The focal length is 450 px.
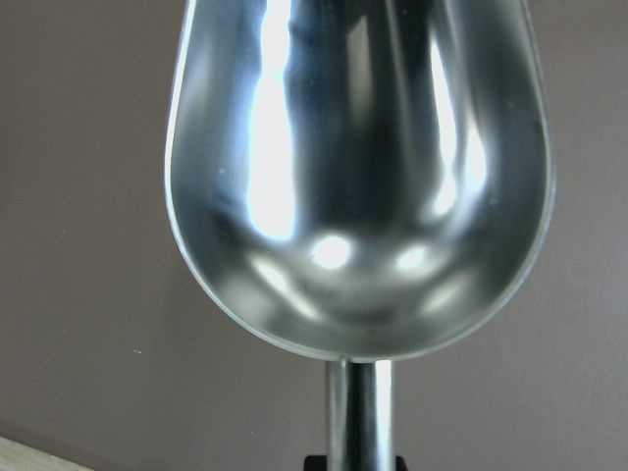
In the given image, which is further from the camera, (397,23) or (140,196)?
(140,196)

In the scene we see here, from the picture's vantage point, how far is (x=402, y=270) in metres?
0.167

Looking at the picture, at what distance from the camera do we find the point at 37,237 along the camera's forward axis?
309mm

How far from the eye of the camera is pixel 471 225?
16.9cm

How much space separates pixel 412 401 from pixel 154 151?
0.241m

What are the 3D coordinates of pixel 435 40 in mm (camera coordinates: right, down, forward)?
(45, -72, 169)

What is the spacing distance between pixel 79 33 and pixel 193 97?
0.602ft

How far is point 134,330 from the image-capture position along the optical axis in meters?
0.310

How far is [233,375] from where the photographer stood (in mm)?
310

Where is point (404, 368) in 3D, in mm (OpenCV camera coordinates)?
(60, 90, 304)

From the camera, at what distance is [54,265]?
309mm

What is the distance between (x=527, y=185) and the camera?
16.5 cm

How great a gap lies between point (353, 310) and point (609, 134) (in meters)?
0.238

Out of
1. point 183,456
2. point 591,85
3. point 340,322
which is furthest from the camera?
point 183,456

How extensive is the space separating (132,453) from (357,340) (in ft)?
0.852

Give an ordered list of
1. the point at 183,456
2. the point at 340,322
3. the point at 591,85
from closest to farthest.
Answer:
the point at 340,322 < the point at 591,85 < the point at 183,456

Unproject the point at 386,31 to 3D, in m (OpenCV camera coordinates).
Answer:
(0.026, -0.074, 0.166)

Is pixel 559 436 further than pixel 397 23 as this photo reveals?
Yes

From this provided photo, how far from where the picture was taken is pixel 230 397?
0.311 metres

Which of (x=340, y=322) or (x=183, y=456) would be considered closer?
(x=340, y=322)

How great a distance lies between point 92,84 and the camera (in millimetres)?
301

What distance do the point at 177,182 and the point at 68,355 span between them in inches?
8.39

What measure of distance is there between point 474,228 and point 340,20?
3.56 inches
